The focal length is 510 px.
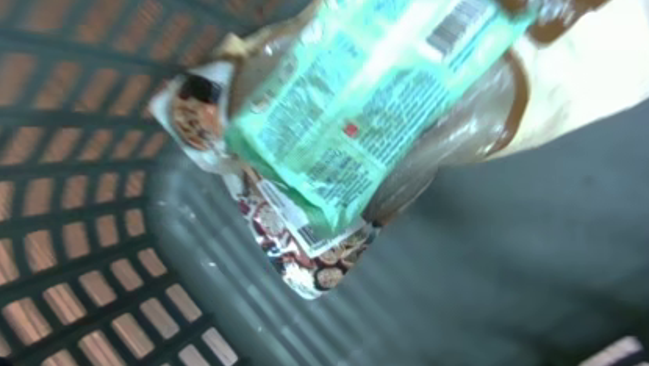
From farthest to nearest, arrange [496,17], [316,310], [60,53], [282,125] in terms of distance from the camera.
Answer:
[316,310] > [282,125] > [496,17] > [60,53]

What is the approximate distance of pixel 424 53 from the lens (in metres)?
0.220

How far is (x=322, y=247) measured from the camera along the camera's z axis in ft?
0.868

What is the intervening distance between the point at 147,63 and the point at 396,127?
11.9 centimetres

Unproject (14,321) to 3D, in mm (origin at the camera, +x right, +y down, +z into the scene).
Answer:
(-145, 65, 219)

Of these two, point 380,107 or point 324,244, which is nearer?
point 380,107

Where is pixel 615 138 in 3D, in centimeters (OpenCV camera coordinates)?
(13.1, -2.0, 24.9)

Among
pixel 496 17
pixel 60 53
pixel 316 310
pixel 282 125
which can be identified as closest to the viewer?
pixel 60 53

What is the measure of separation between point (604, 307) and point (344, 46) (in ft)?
0.573

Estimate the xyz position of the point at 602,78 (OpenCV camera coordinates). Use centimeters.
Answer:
(11.8, -4.4, 23.4)

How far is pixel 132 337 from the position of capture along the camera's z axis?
0.855 ft

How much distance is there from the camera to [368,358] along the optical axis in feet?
0.982

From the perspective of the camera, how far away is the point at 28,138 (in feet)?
0.694

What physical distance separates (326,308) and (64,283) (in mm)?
148

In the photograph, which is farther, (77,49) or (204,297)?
(204,297)

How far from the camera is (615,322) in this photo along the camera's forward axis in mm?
250

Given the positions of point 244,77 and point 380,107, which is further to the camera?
point 244,77

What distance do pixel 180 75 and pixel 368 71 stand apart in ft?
0.330

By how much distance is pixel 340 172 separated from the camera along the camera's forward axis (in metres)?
0.226

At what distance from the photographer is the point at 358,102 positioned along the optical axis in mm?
227

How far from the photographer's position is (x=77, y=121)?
22.8cm

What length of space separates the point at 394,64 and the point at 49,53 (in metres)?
0.139

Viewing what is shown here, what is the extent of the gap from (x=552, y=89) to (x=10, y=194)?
25.1 centimetres
